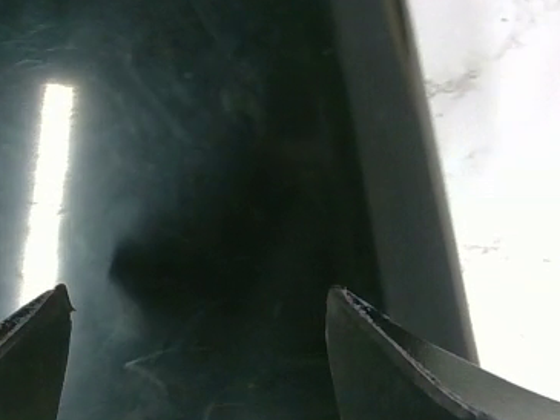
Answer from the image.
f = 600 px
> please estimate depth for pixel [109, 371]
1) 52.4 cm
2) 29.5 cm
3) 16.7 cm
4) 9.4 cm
3
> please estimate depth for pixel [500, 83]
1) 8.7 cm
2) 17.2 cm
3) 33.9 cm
3
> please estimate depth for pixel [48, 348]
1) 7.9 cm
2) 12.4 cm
2
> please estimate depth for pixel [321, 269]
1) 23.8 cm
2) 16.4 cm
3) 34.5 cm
2
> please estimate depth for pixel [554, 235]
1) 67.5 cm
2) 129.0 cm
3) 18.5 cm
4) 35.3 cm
4
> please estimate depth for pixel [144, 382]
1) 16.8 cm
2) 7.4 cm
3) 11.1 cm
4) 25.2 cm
1
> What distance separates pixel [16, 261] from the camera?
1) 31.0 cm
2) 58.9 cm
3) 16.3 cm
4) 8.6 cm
3
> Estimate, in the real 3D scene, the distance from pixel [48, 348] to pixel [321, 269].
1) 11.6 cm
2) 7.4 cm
2
